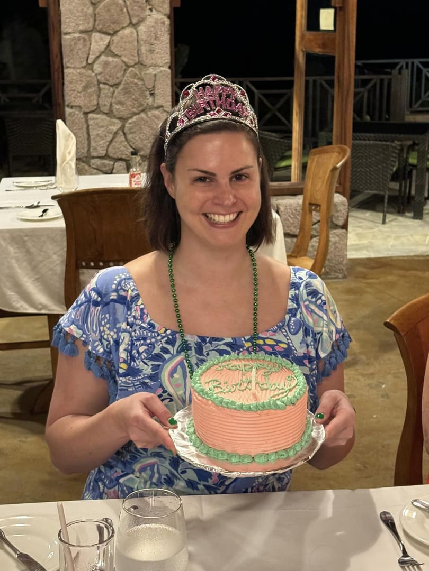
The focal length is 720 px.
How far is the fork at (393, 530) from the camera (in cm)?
110.8
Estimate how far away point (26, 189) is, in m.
4.117
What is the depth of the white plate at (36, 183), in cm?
418.4
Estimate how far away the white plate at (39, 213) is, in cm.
312.9
